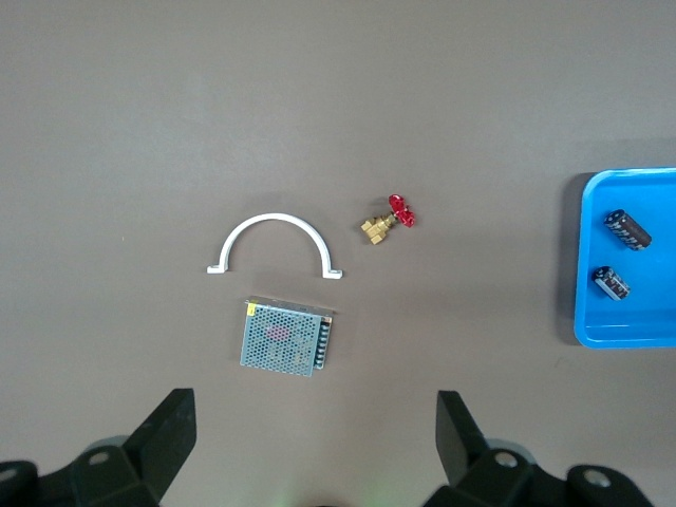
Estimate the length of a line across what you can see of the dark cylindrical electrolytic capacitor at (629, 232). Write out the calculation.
Real size ≈ 6.7 cm
Opposite edges: (610, 213), (644, 247)
Size in pixels = √((644 - 610)² + (247 - 213)²) = 48 px
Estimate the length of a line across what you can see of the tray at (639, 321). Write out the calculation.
Real size ≈ 26.2 cm
Opposite edges: (625, 169), (625, 348)
Size in pixels = 348 - 169 = 179 px
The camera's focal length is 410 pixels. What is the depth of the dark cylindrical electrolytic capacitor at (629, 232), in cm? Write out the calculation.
Depth = focal length × real size / size in pixels = 410 × 6.7 / 48 = 57.2 cm
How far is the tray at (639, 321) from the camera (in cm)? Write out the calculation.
Depth = focal length × real size / size in pixels = 410 × 26.2 / 179 = 60.0 cm
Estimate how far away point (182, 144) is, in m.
0.60
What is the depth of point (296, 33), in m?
0.57
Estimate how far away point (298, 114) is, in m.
0.59
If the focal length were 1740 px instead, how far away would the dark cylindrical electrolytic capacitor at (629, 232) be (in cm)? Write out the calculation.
Depth = focal length × real size / size in pixels = 1740 × 6.7 / 48 = 242.9 cm
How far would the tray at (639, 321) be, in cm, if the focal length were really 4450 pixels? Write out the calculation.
Depth = focal length × real size / size in pixels = 4450 × 26.2 / 179 = 651.3 cm
